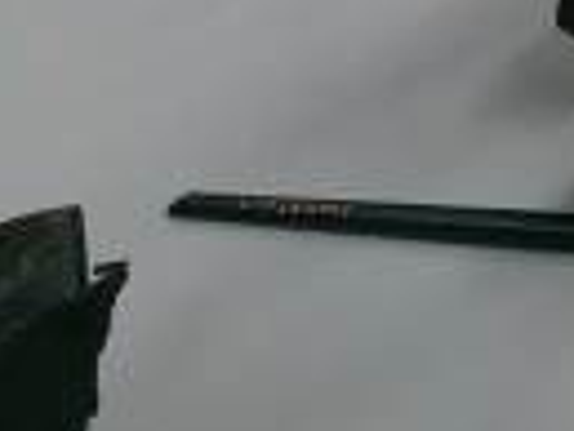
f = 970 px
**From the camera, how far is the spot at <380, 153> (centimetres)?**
Roughly 22.2 centimetres from the viewpoint.

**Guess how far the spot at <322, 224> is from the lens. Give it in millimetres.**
It's 208 millimetres away.

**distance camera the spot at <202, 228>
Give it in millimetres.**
I'd estimate 208 millimetres.

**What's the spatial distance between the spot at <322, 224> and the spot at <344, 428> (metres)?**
Somewhere around 0.048 metres.

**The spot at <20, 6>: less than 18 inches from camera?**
Yes.

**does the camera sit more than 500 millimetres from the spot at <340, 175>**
No.

